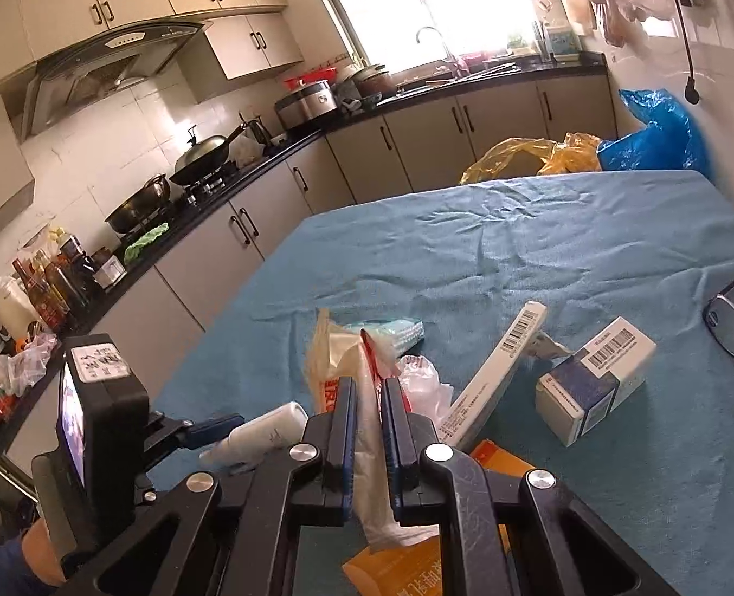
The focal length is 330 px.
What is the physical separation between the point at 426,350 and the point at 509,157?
0.835m

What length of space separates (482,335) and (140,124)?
5.909 ft

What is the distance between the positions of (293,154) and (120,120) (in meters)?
0.932

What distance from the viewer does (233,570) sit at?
0.132 feet

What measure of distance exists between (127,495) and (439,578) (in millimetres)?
146

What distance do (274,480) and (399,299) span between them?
0.874 feet

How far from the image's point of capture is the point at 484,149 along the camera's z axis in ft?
4.444

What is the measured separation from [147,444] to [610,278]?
0.386m

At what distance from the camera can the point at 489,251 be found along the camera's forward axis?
32.8cm

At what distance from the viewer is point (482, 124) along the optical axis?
1.278 meters

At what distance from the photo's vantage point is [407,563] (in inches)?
4.78

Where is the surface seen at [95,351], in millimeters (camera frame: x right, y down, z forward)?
(-136, 27, 124)

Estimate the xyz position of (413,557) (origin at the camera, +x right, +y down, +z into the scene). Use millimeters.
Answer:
(23, 125, 123)

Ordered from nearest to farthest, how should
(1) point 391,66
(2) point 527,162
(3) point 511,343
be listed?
(3) point 511,343 → (2) point 527,162 → (1) point 391,66

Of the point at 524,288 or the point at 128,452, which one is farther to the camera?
the point at 524,288

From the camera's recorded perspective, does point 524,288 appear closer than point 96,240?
Yes

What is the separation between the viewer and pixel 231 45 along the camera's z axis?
130.2 cm

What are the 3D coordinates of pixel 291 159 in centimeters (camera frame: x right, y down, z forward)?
(-34.9, -64.6, 142.2)

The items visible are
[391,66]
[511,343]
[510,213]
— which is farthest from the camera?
[391,66]

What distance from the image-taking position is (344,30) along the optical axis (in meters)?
1.630

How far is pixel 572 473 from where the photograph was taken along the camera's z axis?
5.59 inches

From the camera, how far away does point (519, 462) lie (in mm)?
140

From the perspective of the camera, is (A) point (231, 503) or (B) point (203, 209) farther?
(B) point (203, 209)
